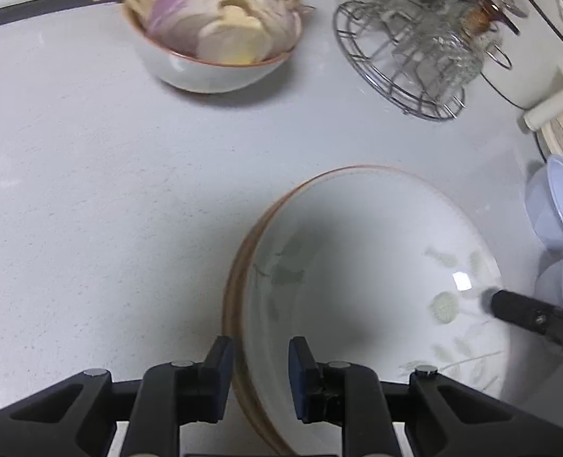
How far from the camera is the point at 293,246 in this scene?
0.617 feet

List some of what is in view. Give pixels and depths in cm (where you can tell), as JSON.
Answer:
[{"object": "onion bowl", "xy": [210, 53], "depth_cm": 20.5}, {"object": "counter", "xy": [24, 218], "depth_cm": 19.8}, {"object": "glass rack", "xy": [402, 59]}, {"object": "plate", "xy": [370, 282], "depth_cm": 21.1}]

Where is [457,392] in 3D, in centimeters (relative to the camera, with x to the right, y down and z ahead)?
(4.4, 4.0, 8.6)

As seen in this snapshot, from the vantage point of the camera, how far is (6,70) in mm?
223

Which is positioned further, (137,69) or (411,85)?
(411,85)

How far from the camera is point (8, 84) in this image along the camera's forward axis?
0.220m

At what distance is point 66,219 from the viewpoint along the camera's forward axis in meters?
0.208

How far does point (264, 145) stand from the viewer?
27.8 centimetres

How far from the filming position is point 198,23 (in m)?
0.187

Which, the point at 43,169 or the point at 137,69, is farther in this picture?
the point at 137,69

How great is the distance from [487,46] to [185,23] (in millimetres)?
263

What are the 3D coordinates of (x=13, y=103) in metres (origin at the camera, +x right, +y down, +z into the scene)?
(-0.180, -0.089, 0.217)

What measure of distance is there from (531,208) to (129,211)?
0.402 metres

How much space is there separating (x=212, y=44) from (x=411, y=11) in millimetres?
204

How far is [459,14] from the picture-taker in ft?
0.902

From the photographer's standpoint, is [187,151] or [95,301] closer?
[95,301]

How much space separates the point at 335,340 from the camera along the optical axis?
0.661 ft

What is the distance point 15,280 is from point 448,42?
35.3 cm
